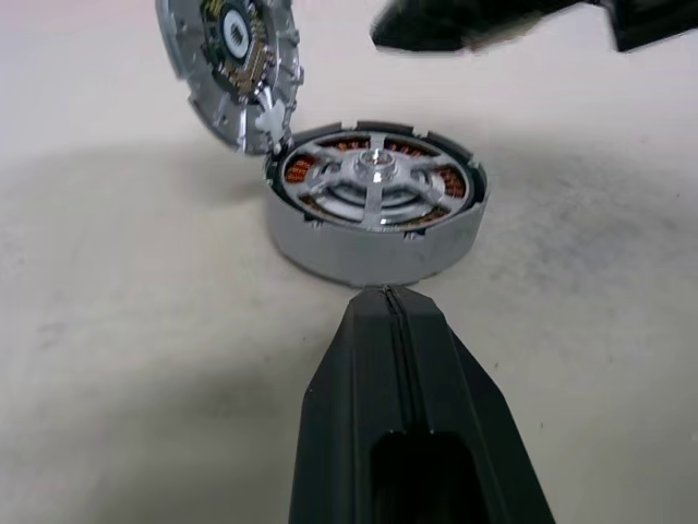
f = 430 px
Need depth of the motor housing at column 376, row 235 from the camera.
A: 48 cm
B: 27 cm
C: 15 cm
D: 87 cm
Answer: C
Work out how far the motor housing at column 376, row 235 is from the lid at column 231, row 69.
A: 9 cm
B: 4 cm
C: 17 cm
D: 33 cm
Answer: A
I'd like to know which is nearer the camera: the lid at column 231, row 69 or pixel column 101, row 379.
A: pixel column 101, row 379
B: the lid at column 231, row 69
Answer: A
What's the camera depth reading for the spoked rotor at column 374, row 174?
A: 32 cm
B: 6 cm
C: 18 cm
D: 10 cm
Answer: C
Which of pixel column 332, row 298 or pixel column 289, row 69 is the shorter distance from the camera?
A: pixel column 332, row 298
B: pixel column 289, row 69
Answer: A
Tell me the distance from the camera to pixel column 521, row 253.
A: 18 cm
B: 86 cm
C: 40 cm
Answer: A
